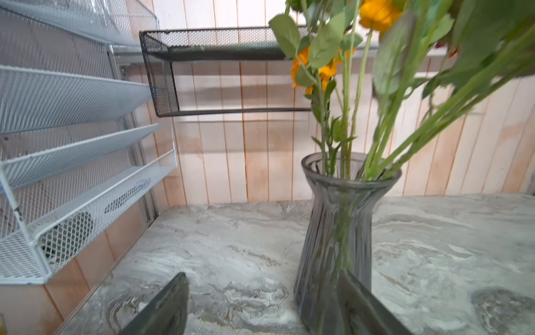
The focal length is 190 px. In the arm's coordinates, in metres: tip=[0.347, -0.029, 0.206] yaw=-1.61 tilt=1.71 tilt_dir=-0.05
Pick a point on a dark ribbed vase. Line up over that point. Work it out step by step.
Dark ribbed vase: at (337, 247)
Spot straight below the gripper: below the image
Gap right in the image ≈ 0.077 m
Gap up in the image ≈ 0.090 m
Image right, in the arm's axes = (cos(yaw), sin(yaw)) = (cos(-1.61), sin(-1.61)) = (-0.039, -0.999)
Image up, in the arm's axes = (-sin(yaw), cos(yaw)) = (0.999, -0.039)
Move = gap right · image right + gap up · image up = 0.077 · (-0.039, -0.999) + 0.090 · (0.999, -0.039) = (0.087, -0.080) m
New position = tip + move = (0.347, -0.029) + (0.087, -0.080) = (0.434, -0.109) m
Length of the move = √(0.087² + (-0.080)²) = 0.118 m
Lined up before moving (within 0.02 m)? 0.118 ≥ 0.02, so no
